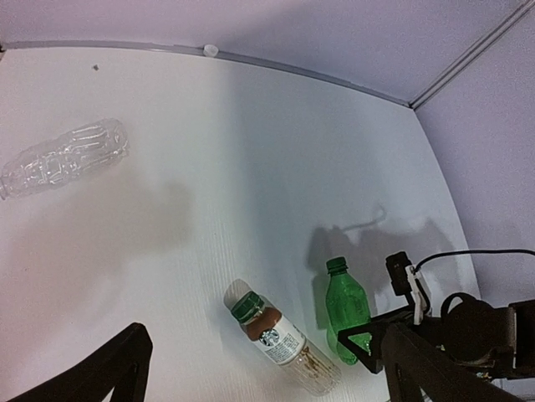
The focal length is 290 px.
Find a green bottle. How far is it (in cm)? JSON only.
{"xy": [346, 301], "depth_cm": 37.1}
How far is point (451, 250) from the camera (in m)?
0.609
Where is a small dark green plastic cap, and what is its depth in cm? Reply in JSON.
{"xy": [247, 306], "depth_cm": 32.0}
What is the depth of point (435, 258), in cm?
56.3
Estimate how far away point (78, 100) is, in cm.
37.3
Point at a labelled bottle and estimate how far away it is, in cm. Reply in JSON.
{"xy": [264, 324], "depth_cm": 31.2}
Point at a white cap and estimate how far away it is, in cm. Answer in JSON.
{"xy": [211, 50], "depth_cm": 54.1}
